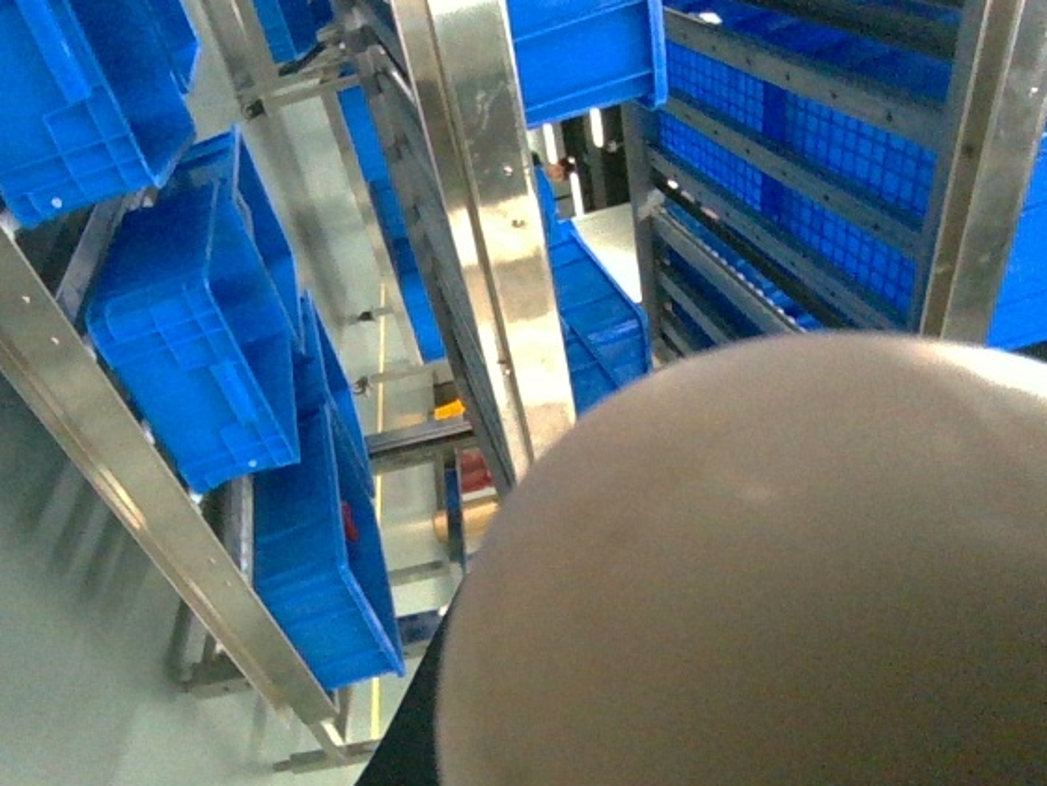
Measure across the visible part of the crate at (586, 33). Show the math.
True size ≈ 14.7 cm
Opposite edges: (514, 45), (664, 21)
Apparent size = √((664 - 514)² + (45 - 21)²) = 152 px
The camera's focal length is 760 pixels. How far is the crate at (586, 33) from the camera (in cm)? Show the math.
Depth = focal length · true size / apparent size = 760 · 14.7 / 152 = 73.5 cm
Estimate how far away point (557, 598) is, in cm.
8.1
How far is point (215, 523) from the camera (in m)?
1.214
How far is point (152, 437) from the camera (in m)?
1.076
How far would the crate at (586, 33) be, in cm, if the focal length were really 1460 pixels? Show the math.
Depth = focal length · true size / apparent size = 1460 · 14.7 / 152 = 141.2 cm
